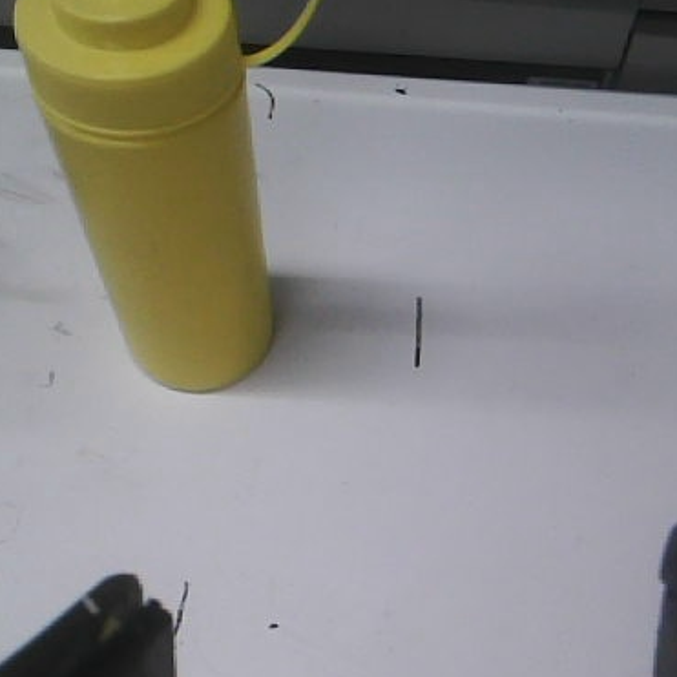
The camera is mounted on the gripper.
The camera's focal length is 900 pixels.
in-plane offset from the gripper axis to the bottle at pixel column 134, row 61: 7 cm to the left / 7 cm up.
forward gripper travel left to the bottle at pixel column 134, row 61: 16 cm.
